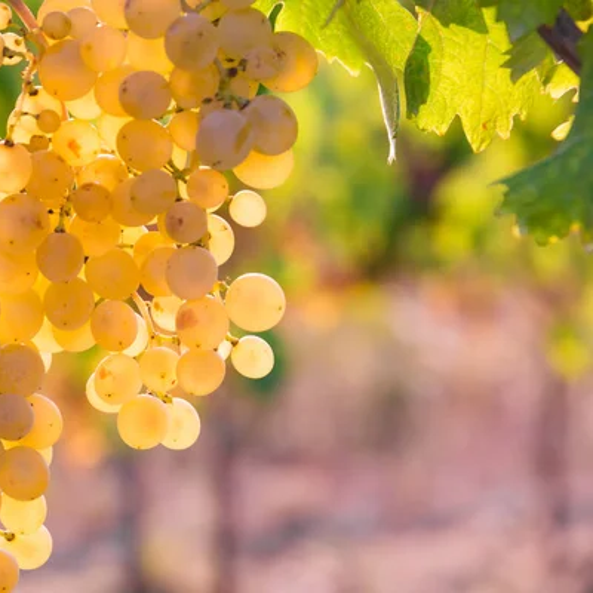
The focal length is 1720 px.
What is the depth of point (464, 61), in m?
0.49
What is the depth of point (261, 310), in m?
0.46
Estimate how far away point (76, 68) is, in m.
0.43
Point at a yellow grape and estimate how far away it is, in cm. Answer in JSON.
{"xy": [255, 303], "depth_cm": 45.7}
